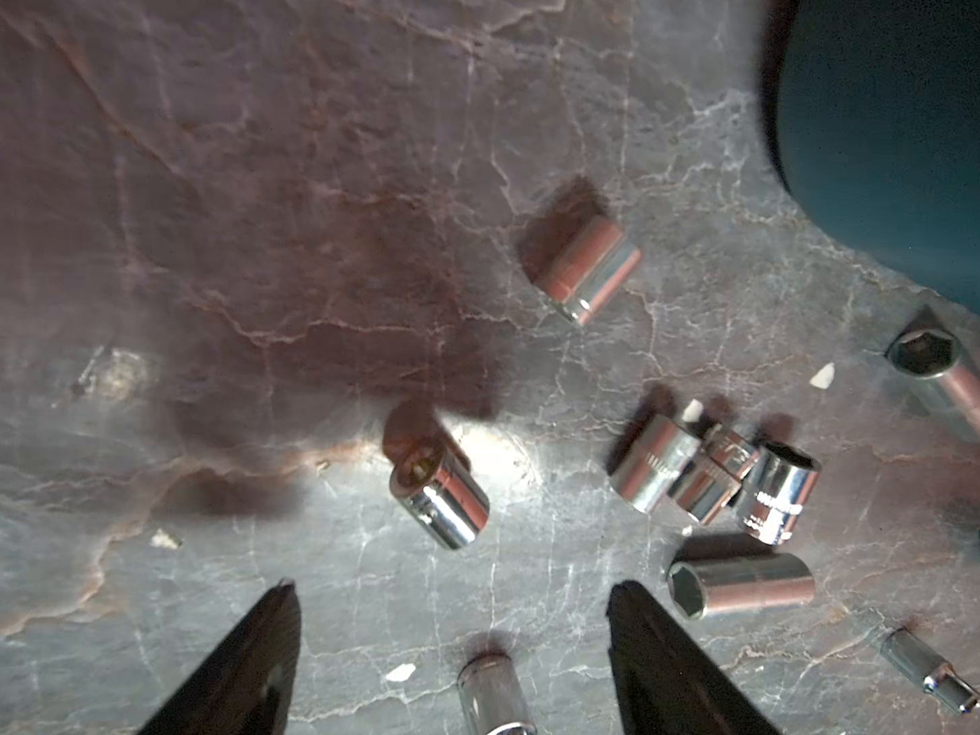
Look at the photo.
(1) Where along the depth axis is the fat chrome socket located at (438,493), counting from the camera in m? No need to be exact.
Solution: Approx. 0.10 m
